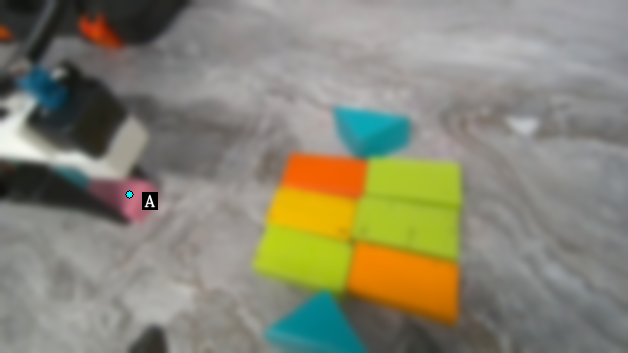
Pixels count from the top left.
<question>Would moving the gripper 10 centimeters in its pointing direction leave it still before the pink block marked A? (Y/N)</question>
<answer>Y</answer>
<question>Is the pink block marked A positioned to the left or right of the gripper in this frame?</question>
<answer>left</answer>
